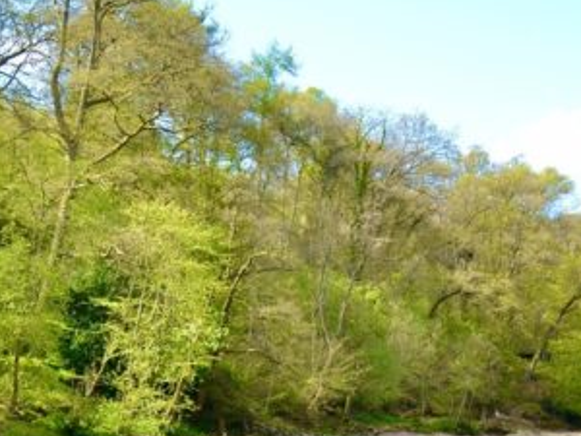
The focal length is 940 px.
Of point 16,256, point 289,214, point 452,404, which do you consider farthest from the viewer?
point 452,404

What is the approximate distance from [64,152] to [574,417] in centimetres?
3805

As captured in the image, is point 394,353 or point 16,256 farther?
point 394,353

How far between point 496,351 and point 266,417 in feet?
58.1

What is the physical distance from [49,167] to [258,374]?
12184 millimetres

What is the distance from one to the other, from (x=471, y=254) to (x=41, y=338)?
32.1 meters

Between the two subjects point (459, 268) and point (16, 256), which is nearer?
point (16, 256)

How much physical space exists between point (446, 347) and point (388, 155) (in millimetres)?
11920

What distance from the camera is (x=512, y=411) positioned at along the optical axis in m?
55.1

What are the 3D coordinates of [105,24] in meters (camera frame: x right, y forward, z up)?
(-6.36, 33.12, 6.60)

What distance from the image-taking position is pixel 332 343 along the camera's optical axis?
4144 centimetres

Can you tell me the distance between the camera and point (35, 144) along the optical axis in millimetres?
34795

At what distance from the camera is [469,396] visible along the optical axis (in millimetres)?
51819

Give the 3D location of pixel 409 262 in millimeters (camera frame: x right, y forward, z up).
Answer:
(6496, 51409, -2457)

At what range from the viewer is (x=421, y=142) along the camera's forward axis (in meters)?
46.0

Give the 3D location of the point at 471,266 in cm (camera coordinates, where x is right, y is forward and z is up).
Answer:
(1026, 5340, -277)

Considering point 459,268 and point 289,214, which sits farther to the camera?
point 459,268

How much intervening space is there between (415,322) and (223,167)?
1479 cm

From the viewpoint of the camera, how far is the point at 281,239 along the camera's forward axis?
3741cm

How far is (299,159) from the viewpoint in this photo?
44.2m

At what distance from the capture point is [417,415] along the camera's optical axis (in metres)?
49.4

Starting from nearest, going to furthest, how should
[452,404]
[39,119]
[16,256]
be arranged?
[16,256] < [39,119] < [452,404]

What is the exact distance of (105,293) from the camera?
31.9 meters
